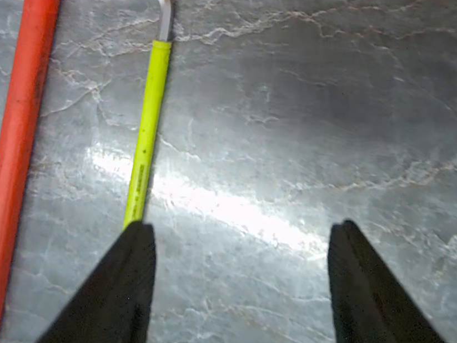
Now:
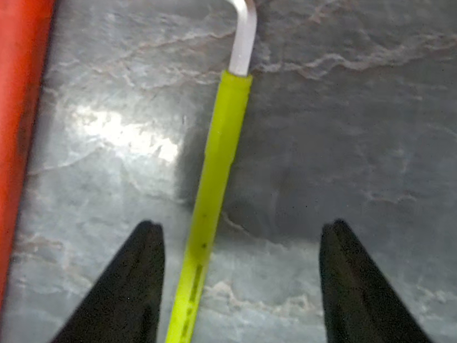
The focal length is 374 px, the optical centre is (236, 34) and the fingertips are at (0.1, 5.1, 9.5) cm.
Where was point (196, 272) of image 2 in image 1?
[140, 170]
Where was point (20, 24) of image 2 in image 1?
[39, 16]
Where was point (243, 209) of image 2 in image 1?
[171, 132]
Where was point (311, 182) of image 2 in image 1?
[212, 111]
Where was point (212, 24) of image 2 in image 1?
[149, 14]
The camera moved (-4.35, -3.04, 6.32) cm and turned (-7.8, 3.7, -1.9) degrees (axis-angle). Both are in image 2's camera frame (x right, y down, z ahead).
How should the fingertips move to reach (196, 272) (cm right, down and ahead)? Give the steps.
Same point in image 1: (140, 170)
Lens distortion: small
Without the rotation = (140, 170) rotated by (7.8, -3.7, 1.9) degrees = (114, 113)
Disparity in y = 113 - 272 = -159 px
Pixels from centre = 113 - 34 = 79 px
Depth = (focal length × move down - pixels from centre × move ahead) / disparity = (374 × (-3.04) - 79 × 6.32) / (-159) = (-1136.96 - 499.28) / (-159) = -1636.24 / (-159) = 10.3 cm
Right of the camera ≈ -1.1 cm
Down from the camera ≈ 6.1 cm
Offset = (right, down, depth) - fingertips = (-1.1, 6.1, 10.3) - (0.1, 5.1, 9.5) = (-1.2, 1.0, 0.8) cm
Would the fingertips close on that exact spot? maybe
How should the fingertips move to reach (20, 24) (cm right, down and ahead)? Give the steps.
Same point in image 1: (39, 16)
Lens distortion: small
Without the rotation = (39, 16) rotated by (7.8, -3.7, 1.9) degrees = (5, -45)
Disparity in y = -45 - 24 = -69 px
Pixels from centre = -45 - 34 = -79 px
Depth = (focal length × move down - pixels from centre × move ahead) / disparity = (374 × (-3.04) - (-79) × 6.32) / (-69) = (-1136.96 - (-499.28)) / (-69) = -637.68 / (-69) = 9.2 cm
Right of the camera = (x - centre x) × depth / focal length = (20 - 236) × 9.2 / 374 = -5.3 cm
Down from the camera = (y - centre y) × depth / focal length = (24 - 34) × 9.2 / 374 = -0.2 cm
Offset = (right, down, depth) - fingertips = (-5.3, -0.2, 9.2) - (0.1, 5.1, 9.5) = (-5.4, -5.3, -0.3) cm
Would the fingertips close on that exact spot? no
